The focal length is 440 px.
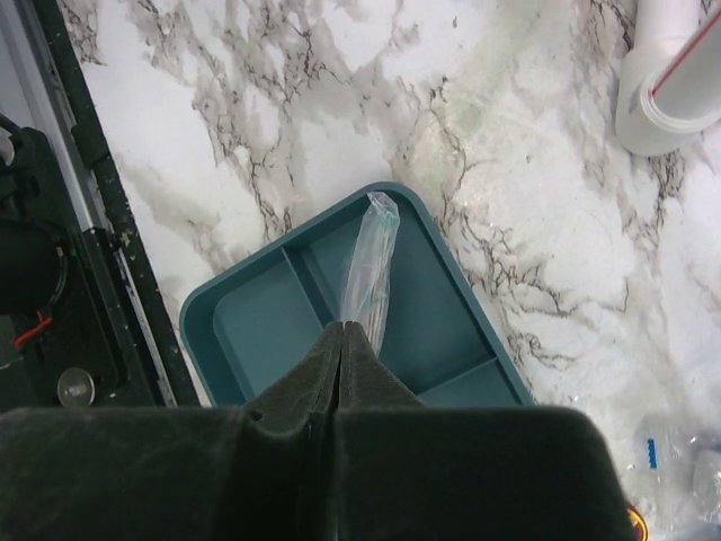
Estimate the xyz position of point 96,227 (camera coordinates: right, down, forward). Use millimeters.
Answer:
(-191, -33, 314)

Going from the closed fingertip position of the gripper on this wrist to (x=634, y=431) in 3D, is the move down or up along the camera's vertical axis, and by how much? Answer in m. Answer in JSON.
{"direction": "down", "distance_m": 0.061}

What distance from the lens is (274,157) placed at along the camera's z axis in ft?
0.905

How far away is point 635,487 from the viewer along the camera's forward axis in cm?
22.2

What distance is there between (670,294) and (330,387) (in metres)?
0.209

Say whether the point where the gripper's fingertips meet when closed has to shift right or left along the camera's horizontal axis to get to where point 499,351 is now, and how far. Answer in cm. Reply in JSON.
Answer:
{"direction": "right", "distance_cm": 7.2}

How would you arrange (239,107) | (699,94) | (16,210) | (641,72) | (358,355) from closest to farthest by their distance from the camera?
(358,355) < (699,94) < (641,72) < (239,107) < (16,210)

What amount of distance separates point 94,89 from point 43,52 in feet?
0.219

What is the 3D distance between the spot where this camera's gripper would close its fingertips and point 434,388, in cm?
11.3

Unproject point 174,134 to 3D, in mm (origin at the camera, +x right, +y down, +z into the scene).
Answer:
(-127, -92, 294)

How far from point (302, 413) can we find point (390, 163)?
204 mm

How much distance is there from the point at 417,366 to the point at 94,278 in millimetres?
230

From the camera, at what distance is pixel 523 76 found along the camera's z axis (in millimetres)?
242

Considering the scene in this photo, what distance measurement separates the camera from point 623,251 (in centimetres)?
22.7

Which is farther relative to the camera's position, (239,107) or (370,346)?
(239,107)

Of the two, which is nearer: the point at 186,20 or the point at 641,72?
the point at 641,72

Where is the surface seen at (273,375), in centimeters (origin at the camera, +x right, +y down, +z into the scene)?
(-5.5, 6.3, 26.8)

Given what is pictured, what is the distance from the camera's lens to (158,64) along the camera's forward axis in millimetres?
299

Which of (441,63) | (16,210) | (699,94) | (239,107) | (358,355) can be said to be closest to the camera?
(358,355)

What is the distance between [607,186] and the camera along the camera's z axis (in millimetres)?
230

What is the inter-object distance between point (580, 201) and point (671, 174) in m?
0.045

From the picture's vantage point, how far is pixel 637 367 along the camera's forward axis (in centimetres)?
22.4

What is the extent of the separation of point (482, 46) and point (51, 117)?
30.6cm

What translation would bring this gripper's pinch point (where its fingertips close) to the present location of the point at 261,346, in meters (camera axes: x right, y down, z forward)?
(-0.056, 0.025, 0.122)

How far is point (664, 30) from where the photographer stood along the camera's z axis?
0.657 ft

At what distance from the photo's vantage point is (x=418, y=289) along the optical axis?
0.249m
